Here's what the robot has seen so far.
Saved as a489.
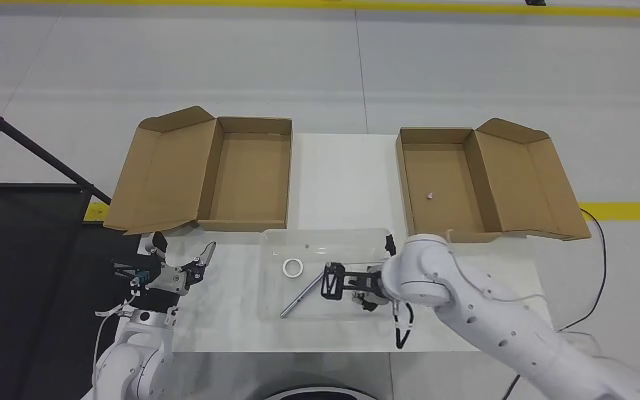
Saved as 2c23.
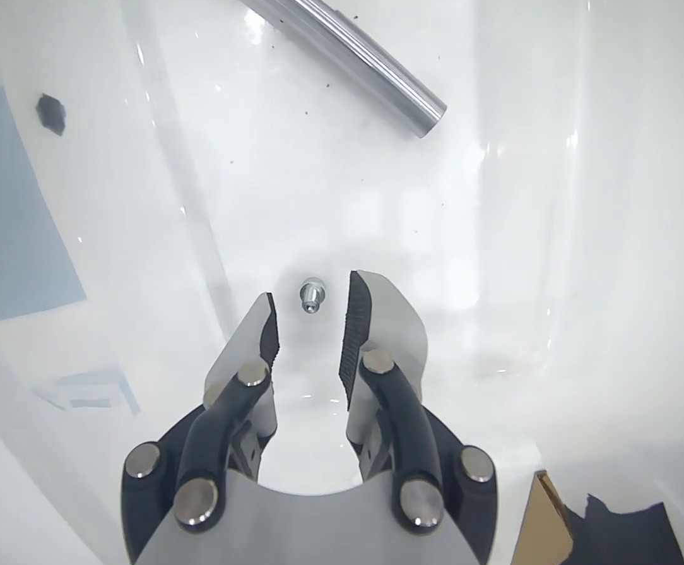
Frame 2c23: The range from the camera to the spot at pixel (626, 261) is 153 millimetres.
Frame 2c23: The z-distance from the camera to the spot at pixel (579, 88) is 122 millimetres.
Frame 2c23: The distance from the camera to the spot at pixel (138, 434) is 192 millimetres.
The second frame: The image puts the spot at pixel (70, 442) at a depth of 199 millimetres.
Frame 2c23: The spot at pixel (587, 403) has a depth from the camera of 186 millimetres.
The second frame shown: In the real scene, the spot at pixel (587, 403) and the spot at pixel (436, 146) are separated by 178 millimetres, point to point.
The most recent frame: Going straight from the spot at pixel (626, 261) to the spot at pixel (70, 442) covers 362 millimetres.
